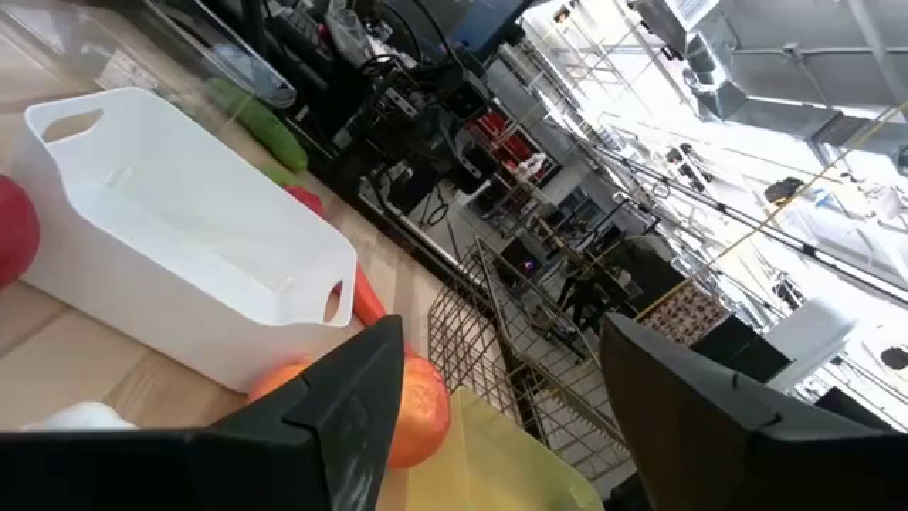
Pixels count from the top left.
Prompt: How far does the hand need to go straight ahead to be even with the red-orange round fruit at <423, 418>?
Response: Estimated 0.164m.

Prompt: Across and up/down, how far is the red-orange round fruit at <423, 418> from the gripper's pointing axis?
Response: You'd move 0.036m to the left and 0.162m down.

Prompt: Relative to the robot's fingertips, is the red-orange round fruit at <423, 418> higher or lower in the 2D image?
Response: In the 2D image, the red-orange round fruit at <423, 418> appears lower than the robot's fingertips.

